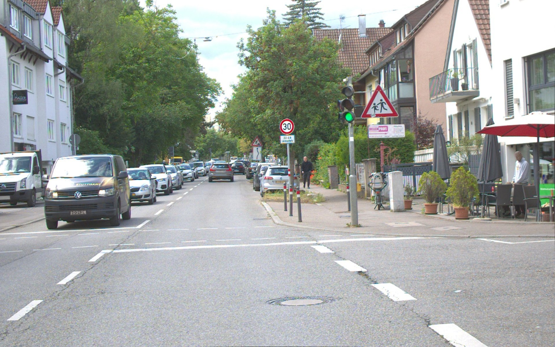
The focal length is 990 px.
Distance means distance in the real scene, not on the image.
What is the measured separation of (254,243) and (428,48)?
34.2 meters

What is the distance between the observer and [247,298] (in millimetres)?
11246

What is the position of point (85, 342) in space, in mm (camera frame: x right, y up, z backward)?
(-1690, -1521, -8780)

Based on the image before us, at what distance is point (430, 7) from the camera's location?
183 ft

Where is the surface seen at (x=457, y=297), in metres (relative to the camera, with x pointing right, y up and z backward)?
(2.00, -1.40, -10.90)

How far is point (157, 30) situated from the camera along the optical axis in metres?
78.0

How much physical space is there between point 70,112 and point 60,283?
48890 millimetres

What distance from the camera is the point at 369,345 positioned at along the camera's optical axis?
330 inches

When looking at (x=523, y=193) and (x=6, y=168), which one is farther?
(x=6, y=168)

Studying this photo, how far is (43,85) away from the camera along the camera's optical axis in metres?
55.6

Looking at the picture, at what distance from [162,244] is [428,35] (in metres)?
34.5

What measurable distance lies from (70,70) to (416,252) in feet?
154

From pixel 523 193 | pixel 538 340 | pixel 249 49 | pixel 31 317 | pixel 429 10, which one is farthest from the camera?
pixel 429 10

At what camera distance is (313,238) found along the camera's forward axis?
67.0ft

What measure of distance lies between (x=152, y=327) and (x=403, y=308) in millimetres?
2622

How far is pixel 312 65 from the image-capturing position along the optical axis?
38.1 meters

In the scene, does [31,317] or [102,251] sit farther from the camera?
[102,251]

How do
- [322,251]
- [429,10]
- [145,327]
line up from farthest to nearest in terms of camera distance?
[429,10]
[322,251]
[145,327]

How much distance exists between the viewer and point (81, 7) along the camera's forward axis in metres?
70.2

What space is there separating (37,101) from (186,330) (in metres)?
46.6

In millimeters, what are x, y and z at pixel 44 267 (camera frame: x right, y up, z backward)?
(-3655, -1540, -15679)

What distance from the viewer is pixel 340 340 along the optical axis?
28.2 ft

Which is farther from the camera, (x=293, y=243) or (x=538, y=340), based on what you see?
(x=293, y=243)
